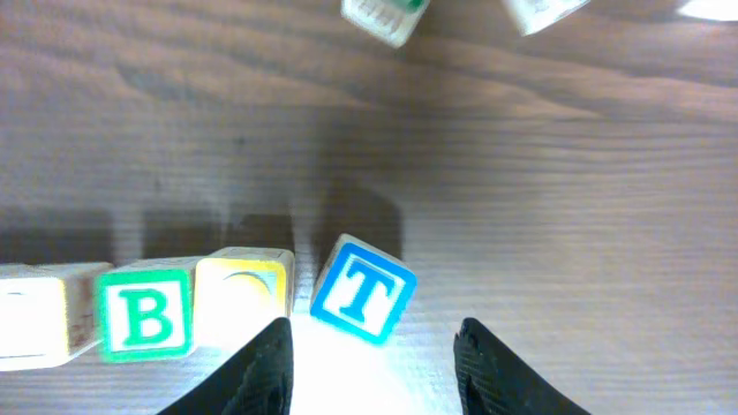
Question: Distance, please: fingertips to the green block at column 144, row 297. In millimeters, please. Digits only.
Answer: 82

